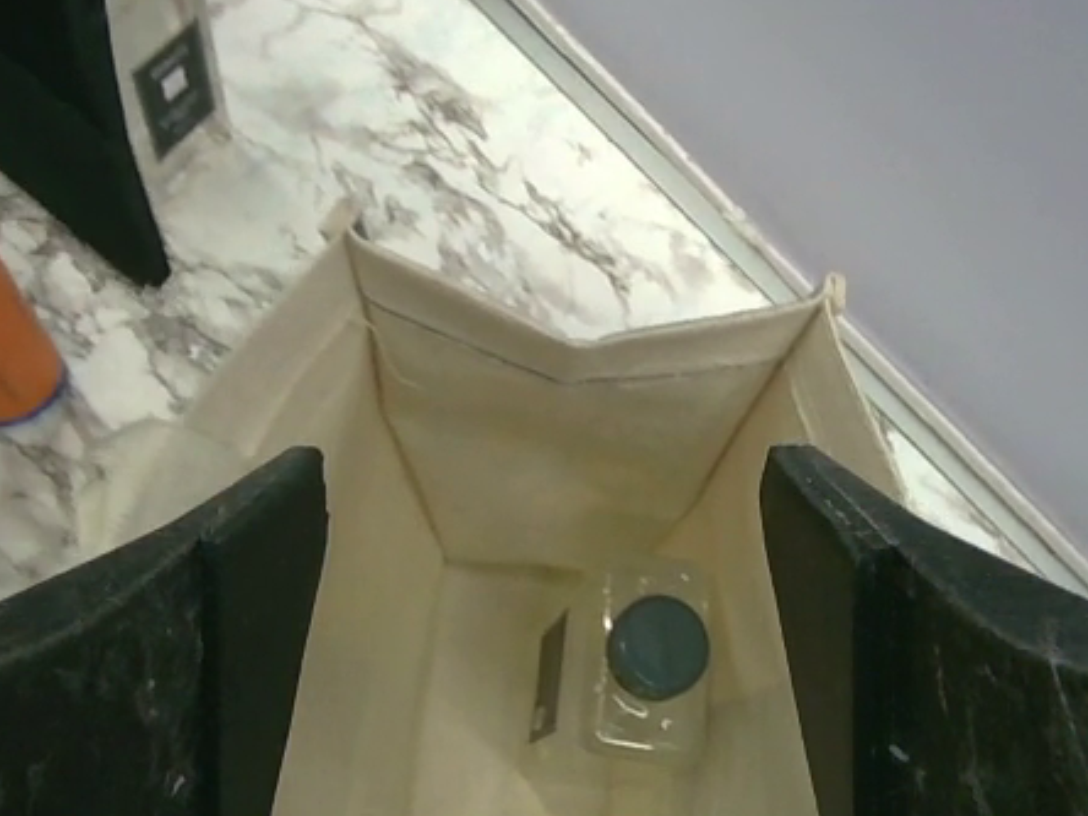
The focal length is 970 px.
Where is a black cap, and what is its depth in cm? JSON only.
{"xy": [660, 643], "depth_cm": 34.0}
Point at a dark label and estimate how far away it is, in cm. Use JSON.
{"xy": [175, 91], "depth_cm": 51.8}
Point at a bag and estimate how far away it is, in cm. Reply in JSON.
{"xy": [506, 459], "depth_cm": 38.2}
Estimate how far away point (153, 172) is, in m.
0.55
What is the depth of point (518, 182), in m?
0.64
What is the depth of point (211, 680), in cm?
10.0
